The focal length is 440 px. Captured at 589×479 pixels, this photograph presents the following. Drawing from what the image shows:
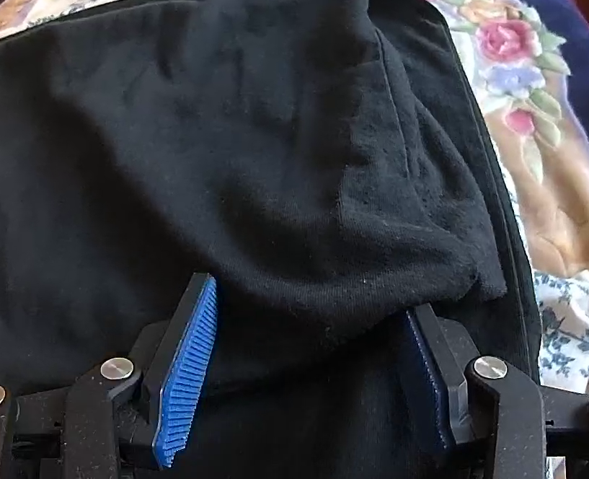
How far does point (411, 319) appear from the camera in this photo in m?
0.097

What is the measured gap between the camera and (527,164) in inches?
18.03

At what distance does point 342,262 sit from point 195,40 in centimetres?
12.9

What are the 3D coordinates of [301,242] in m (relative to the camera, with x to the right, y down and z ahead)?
(0.002, 0.001, 0.118)

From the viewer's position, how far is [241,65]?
0.172 m

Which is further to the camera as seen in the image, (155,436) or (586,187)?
(586,187)

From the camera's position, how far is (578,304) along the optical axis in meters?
0.324

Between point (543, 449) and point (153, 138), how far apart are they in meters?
0.152

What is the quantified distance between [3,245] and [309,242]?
12.9 centimetres

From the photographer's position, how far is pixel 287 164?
0.137 meters

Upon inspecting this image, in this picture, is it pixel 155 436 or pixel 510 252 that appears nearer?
pixel 155 436

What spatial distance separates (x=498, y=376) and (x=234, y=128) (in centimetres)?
11.8

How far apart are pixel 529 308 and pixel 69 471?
118 mm

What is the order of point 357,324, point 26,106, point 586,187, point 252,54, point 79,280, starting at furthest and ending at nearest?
point 586,187
point 26,106
point 252,54
point 79,280
point 357,324

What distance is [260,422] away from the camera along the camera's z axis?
4.55 inches

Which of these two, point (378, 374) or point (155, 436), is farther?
point (378, 374)

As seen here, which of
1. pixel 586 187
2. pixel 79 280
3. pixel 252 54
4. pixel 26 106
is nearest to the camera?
pixel 79 280

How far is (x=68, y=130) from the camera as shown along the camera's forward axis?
0.570ft

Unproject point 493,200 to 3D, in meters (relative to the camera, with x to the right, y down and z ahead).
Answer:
(0.065, -0.011, 0.135)

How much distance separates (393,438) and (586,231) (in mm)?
398

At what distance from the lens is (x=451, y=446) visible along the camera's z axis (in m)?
0.068

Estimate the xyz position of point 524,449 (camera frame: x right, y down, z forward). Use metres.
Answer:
(0.036, 0.035, 0.058)

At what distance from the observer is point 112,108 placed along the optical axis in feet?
0.551
